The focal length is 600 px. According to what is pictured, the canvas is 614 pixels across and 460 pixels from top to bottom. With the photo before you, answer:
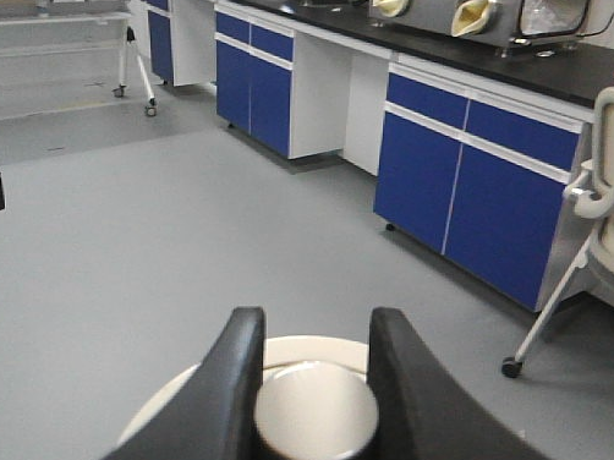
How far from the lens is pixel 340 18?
2467 millimetres

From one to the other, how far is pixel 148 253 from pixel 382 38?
114.6 cm

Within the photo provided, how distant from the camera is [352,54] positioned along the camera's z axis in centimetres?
277.9

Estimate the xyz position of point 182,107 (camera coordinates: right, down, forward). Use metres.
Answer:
(-0.782, -0.779, 3.810)

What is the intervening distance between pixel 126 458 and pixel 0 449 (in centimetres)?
156.9

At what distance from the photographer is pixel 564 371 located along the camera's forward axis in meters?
1.748

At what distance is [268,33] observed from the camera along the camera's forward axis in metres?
2.761

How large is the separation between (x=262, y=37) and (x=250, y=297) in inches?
54.99

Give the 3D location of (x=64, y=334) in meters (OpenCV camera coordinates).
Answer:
(-0.698, 0.300, 1.783)

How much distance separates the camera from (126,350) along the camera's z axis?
5.666ft

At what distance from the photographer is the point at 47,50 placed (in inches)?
129.95

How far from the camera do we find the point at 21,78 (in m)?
3.449

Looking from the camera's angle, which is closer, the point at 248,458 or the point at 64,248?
the point at 248,458

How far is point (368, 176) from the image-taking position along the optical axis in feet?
9.623

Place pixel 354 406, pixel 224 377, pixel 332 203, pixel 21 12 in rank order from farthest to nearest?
1. pixel 21 12
2. pixel 332 203
3. pixel 354 406
4. pixel 224 377

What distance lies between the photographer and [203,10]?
12.209ft

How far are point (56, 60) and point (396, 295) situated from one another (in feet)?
8.570

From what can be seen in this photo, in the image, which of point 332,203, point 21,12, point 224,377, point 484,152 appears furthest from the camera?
point 21,12

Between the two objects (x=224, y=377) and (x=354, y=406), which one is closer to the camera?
(x=224, y=377)

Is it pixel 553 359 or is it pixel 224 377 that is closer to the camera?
pixel 224 377

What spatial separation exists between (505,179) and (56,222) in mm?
1680

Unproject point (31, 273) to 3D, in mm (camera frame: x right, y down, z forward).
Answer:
(-920, 144, 2061)

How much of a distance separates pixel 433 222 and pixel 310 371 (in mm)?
2070
